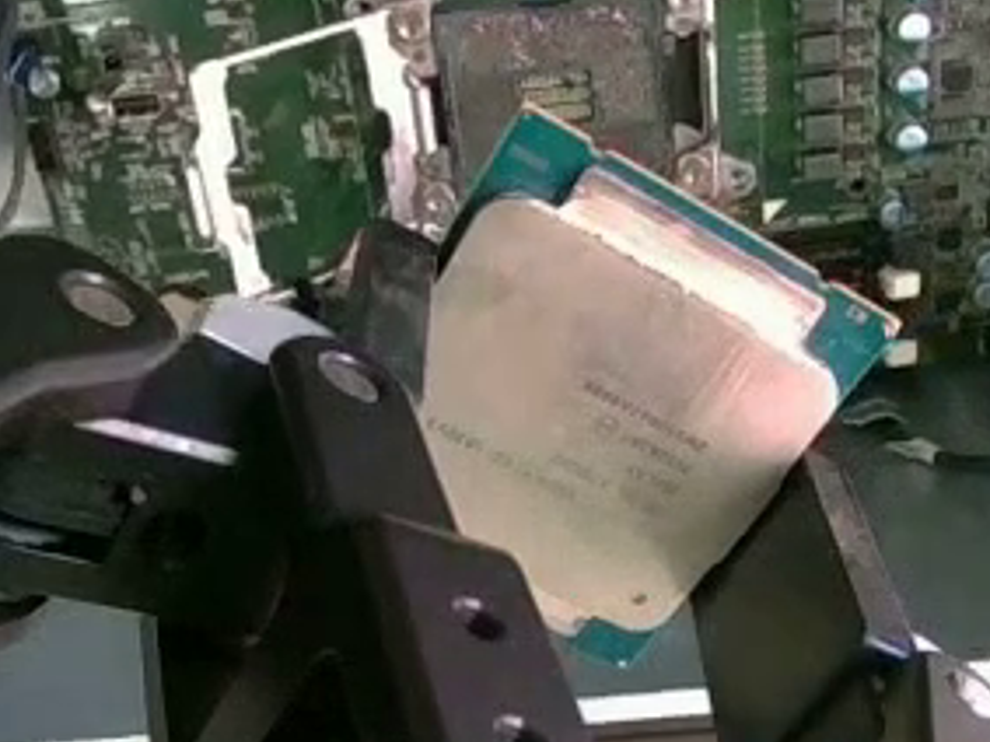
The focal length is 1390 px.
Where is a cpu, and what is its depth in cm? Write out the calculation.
Location: (620, 397)
Edges: (431, 294), (768, 501)
Size in pixels = √((768 − 431)² + (501 − 294)²) = 395 px
Actual size ≈ 4.2 cm
Depth = focal length × actual size ÷ size in pixels = 1390 × 4.2 ÷ 395 = 14.8 cm
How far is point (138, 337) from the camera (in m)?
0.104
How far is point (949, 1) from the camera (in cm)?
35.1
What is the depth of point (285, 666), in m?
0.093
